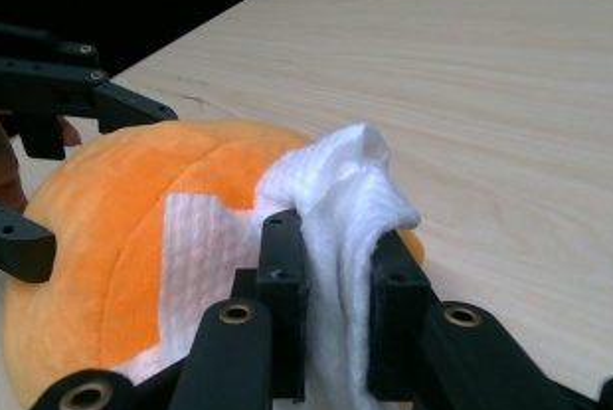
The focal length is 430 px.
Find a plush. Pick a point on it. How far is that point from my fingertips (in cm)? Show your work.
Where the fingertips would meet: pixel (314, 239), depth ~ 11.2 cm
Plush: pixel (82, 319), depth ~ 11.8 cm
Forward = object depth - fingertip depth = 11.8 - 11.2 = 0.6 cm
Right of the fingertips ~ -6.3 cm
Down from the fingertips ~ 2.3 cm
Total distance = sqrt(forward**2 + right**2 + down**2) = sqrt(0.6**2 + (-6.3)**2 + 2.3**2) = 6.7 cm
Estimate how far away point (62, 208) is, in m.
0.130
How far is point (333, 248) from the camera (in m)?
0.087
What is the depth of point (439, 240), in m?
0.193
